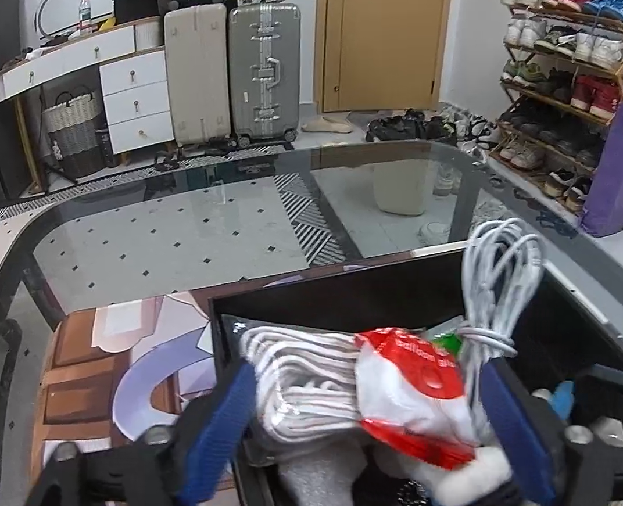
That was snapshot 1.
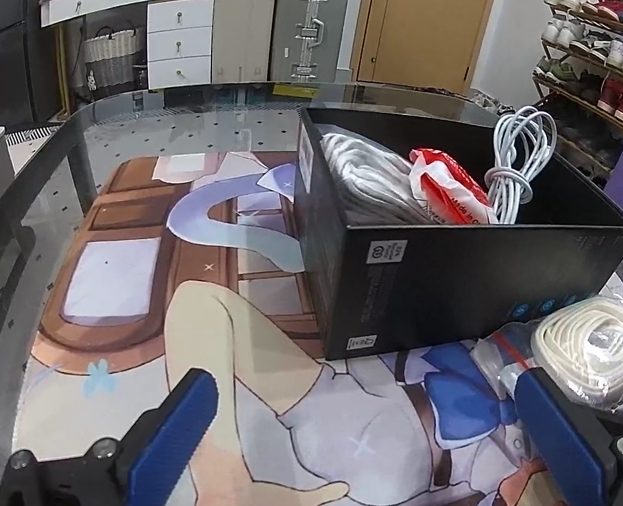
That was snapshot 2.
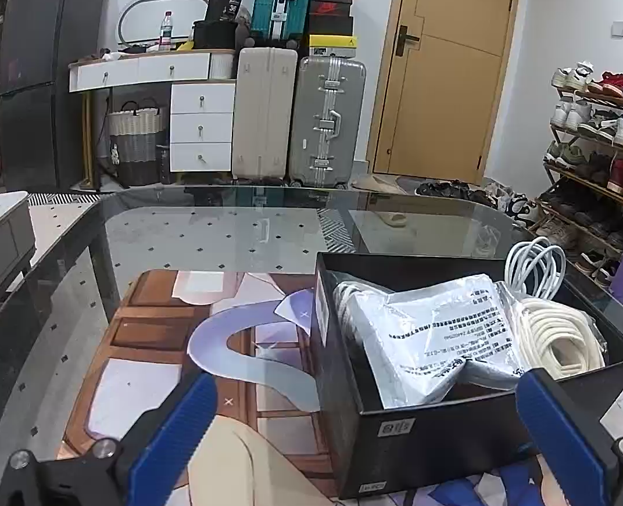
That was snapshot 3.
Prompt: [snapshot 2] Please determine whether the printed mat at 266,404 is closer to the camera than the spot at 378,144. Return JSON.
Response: {"estimate": true}

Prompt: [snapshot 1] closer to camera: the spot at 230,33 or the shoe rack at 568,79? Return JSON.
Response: {"estimate": "shoe rack at 568,79"}

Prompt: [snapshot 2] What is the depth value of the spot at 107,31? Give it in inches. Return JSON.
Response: {"estimate_in": 61.5}

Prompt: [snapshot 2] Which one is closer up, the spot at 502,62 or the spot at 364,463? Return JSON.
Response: {"estimate": "spot at 364,463"}

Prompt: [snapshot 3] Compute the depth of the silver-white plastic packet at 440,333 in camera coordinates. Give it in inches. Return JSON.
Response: {"estimate_in": 6.1}

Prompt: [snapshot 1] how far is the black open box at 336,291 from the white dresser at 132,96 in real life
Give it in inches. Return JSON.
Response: {"estimate_in": 70.6}

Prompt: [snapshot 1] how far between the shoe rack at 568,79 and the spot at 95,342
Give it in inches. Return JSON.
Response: {"estimate_in": 70.6}

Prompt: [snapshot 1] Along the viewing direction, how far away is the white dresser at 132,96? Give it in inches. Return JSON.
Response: {"estimate_in": 58.8}

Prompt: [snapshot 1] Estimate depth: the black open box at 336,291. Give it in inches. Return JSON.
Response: {"estimate_in": 6.8}

